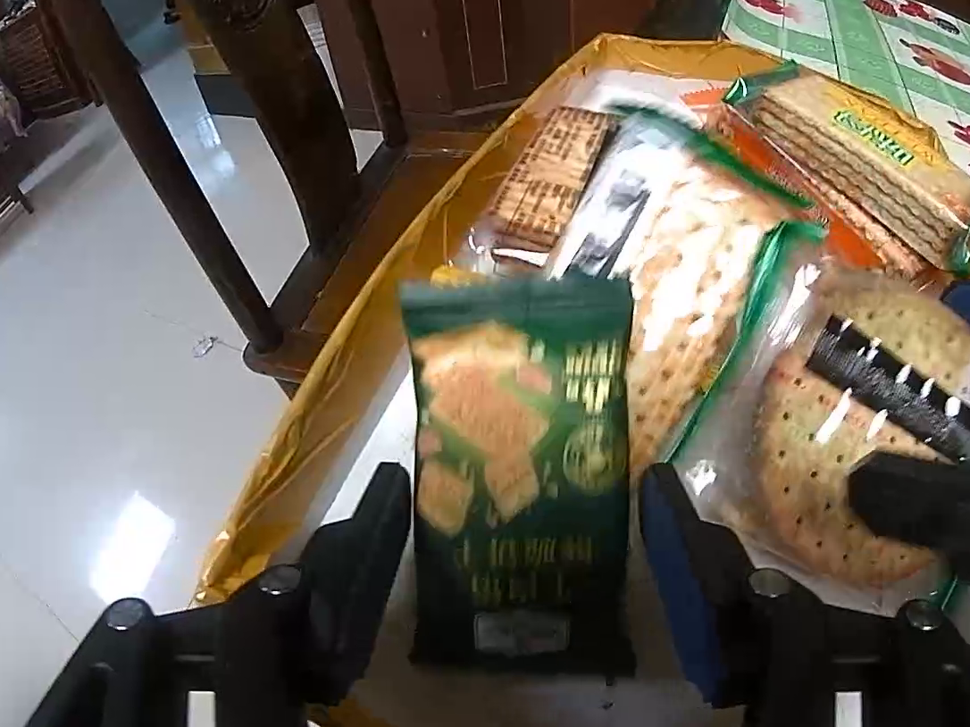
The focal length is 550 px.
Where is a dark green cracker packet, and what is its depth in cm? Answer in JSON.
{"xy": [523, 463], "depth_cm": 11.3}
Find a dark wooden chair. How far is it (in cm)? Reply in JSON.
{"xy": [243, 45], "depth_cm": 40.9}
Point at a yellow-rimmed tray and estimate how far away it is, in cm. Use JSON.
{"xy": [280, 463], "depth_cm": 11.3}
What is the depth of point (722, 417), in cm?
12.0
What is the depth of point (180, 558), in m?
0.840
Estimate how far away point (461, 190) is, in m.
0.160
